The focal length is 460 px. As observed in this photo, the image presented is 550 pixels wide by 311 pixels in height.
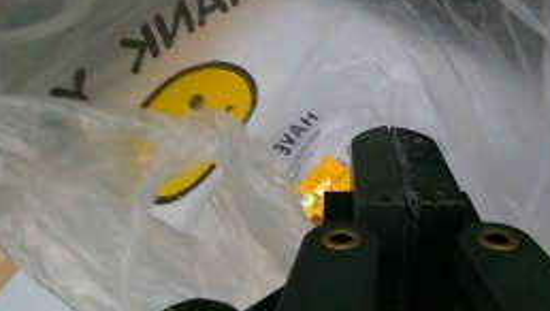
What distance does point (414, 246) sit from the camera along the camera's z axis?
0.08 m

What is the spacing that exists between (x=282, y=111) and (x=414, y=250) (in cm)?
35.6

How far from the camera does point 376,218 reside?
0.08 m

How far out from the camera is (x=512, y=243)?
2.73 inches

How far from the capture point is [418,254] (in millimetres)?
80

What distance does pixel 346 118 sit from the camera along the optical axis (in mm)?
428

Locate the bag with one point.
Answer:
[425, 33]

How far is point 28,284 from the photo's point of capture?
15.19 inches

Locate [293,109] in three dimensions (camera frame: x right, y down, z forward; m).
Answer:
(0.018, -0.043, 0.433)

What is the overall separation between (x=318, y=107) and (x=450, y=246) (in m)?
0.36

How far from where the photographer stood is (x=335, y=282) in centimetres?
6.4

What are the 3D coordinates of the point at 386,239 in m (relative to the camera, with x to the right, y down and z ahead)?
(0.020, 0.015, 0.081)

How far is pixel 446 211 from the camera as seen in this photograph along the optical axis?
7.7 centimetres

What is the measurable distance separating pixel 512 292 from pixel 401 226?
0.080 ft
